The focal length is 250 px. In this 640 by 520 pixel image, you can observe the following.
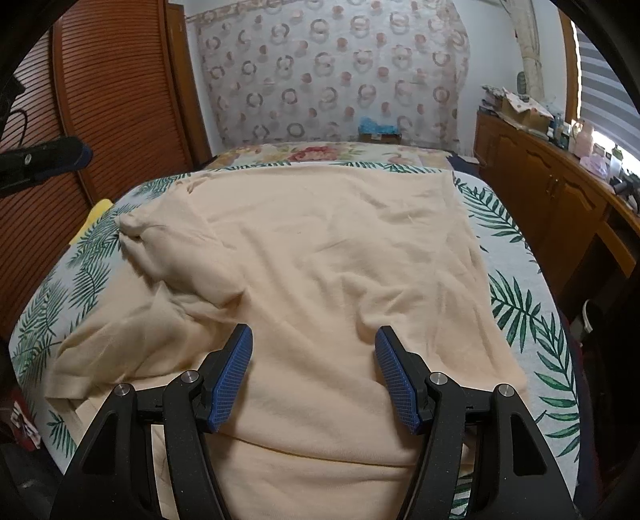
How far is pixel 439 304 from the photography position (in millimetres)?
130

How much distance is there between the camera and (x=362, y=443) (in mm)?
83

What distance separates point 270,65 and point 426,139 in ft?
4.64

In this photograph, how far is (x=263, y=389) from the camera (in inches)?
4.39

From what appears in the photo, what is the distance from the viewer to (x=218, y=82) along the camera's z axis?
5.309ft

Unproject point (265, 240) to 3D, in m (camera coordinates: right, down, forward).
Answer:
(-0.043, -0.022, 0.218)

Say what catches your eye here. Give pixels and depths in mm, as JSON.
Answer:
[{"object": "leaf-print bed", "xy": [520, 303], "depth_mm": 136}]

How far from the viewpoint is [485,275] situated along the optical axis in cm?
14.8

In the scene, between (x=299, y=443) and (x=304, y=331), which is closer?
(x=299, y=443)

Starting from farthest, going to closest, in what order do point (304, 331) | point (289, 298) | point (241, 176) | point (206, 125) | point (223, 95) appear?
point (206, 125)
point (223, 95)
point (241, 176)
point (289, 298)
point (304, 331)

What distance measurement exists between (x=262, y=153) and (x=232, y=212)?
1.17 meters

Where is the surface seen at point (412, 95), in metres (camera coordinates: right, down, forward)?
(0.777, -1.325, 1.481)

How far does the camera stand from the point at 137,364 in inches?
4.73

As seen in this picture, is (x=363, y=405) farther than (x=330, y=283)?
No

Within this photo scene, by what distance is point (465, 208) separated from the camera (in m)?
0.23

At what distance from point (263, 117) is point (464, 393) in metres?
2.27

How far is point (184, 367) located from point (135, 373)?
0.135 feet

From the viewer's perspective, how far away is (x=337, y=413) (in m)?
0.10
